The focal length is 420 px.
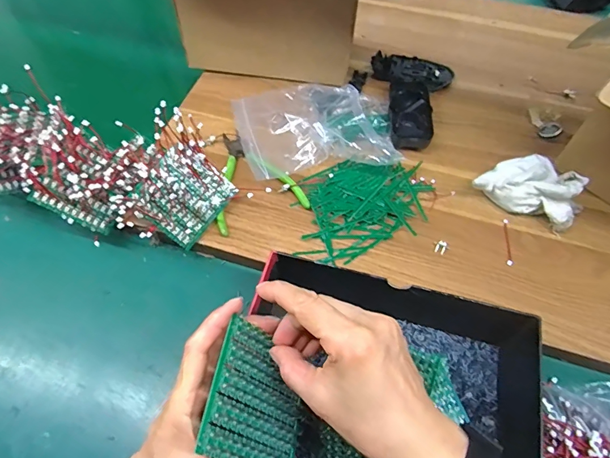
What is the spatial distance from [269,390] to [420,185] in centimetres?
30.8

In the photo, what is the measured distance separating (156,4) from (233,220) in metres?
0.60

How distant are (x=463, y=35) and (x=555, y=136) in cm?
23.5

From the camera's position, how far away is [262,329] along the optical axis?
30.1cm

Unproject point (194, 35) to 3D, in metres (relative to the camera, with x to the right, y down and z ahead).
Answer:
(-0.145, -0.254, 0.547)

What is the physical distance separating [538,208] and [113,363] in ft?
1.58

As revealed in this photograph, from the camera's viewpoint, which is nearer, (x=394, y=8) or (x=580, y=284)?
(x=580, y=284)

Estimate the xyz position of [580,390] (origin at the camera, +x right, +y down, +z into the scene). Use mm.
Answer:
(262, 154, 396)

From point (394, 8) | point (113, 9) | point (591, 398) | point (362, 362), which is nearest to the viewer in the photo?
point (362, 362)

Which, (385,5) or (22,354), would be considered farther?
(385,5)

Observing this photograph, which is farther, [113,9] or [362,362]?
[113,9]

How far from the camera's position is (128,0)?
82.8 centimetres

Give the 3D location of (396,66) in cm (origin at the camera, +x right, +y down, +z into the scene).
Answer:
(13.4, -23.8, 60.8)

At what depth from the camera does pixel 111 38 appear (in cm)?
85.9

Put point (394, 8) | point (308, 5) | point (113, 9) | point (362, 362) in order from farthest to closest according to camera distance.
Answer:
point (113, 9) → point (394, 8) → point (308, 5) → point (362, 362)

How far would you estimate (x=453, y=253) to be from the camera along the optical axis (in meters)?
0.45

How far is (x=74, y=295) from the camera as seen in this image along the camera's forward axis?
45.0cm

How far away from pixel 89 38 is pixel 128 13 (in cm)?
11.2

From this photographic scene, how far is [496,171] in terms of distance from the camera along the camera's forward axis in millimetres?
476

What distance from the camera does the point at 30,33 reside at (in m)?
0.94

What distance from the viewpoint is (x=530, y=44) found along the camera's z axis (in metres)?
0.65

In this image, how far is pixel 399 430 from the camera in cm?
22.6

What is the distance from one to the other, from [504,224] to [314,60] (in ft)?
1.05
